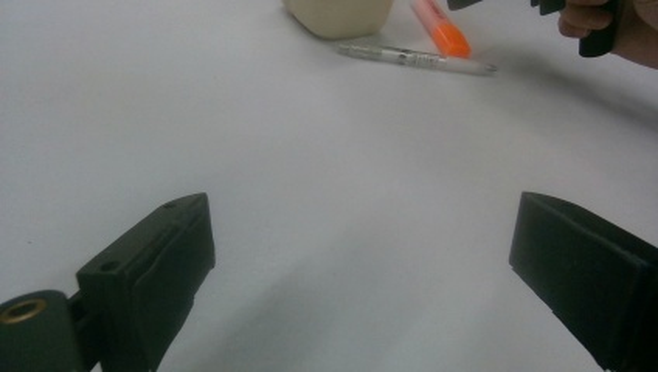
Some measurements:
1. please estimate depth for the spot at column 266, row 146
The spot at column 266, row 146 sits about 7.6 inches away.
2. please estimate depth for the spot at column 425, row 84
The spot at column 425, row 84 sits about 10.7 inches away.
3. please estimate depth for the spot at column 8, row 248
The spot at column 8, row 248 sits about 5.2 inches away.
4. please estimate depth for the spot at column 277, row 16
The spot at column 277, row 16 sits about 11.7 inches away.
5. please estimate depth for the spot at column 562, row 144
The spot at column 562, row 144 sits about 10.0 inches away.
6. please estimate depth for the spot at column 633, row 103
The spot at column 633, row 103 sits about 12.8 inches away.
